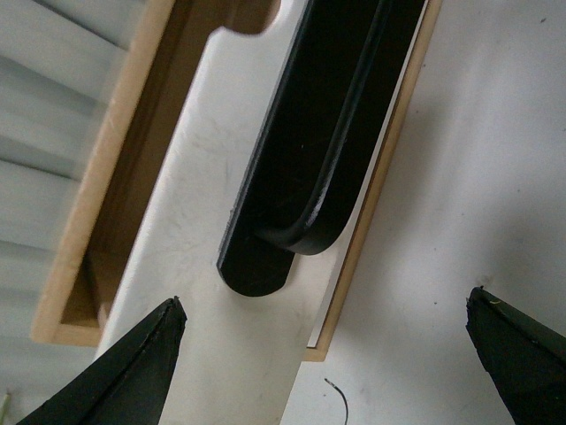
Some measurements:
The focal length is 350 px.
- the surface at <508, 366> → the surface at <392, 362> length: 16.9 cm
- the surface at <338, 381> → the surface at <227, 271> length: 20.0 cm
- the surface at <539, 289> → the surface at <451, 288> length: 4.8 cm
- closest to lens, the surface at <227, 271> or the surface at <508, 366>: The surface at <508, 366>
